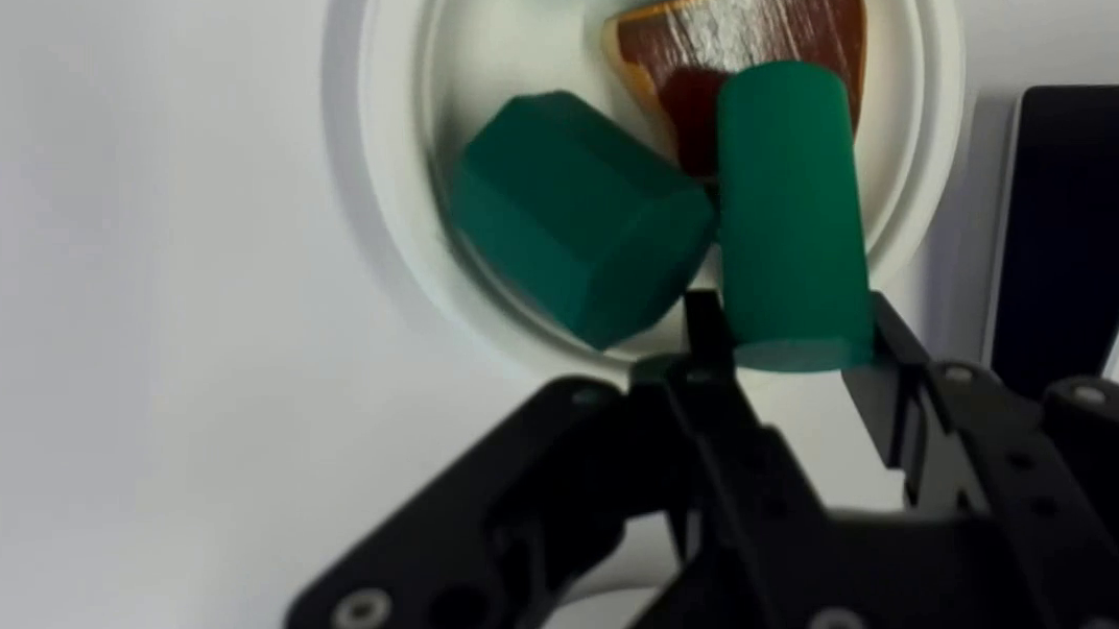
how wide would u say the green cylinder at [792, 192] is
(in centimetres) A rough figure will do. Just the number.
3
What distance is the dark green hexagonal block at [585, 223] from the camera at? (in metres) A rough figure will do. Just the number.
0.14
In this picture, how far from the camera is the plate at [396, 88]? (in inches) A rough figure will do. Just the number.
6
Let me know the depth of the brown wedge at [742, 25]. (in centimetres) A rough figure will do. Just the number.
17
